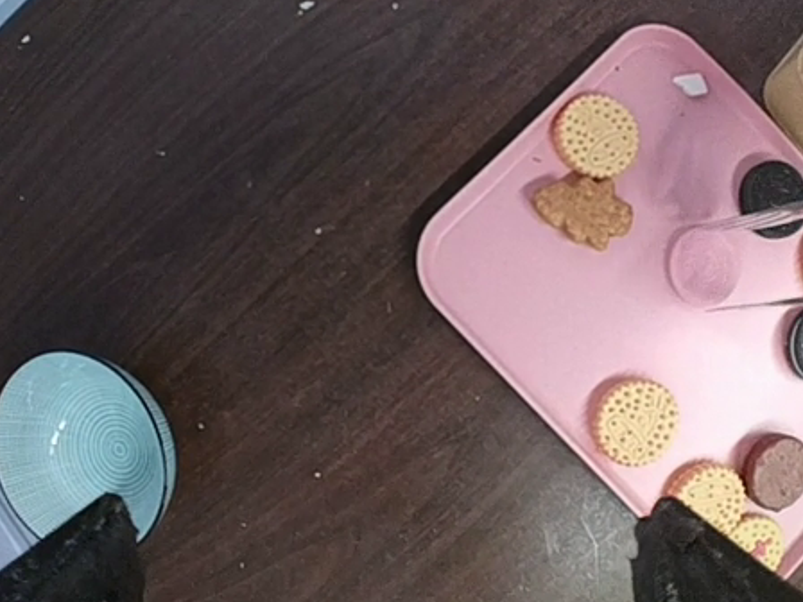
Which way is the tan cookie at pixel (594, 129), left or right of the gripper jaws?
=> right
Robot, how far forward along the gripper's pointing direction is the brown cookie at pixel (583, 208) from your fingertips? Measure in m. Leave out the unit.
=> 0.223
Measure the gap from the fingertips to the pink tray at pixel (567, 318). Measure in m. Leave out the unit.
=> 0.237
What lateral offset do the fingertips have to make up to be aligned with the brown cookie at pixel (583, 208)? Measure in m. Leave out the unit. Positive means left.
=> -0.103
What's the image-vertical offset of the tan cookie at pixel (594, 129) from the gripper's line in the wrist camera? Measure in m. Leave out the unit. Use signs: + is up.
=> 0.007
Say the depth of the tan cookie at pixel (594, 129). Measure in m. Leave out the unit.
=> 0.314
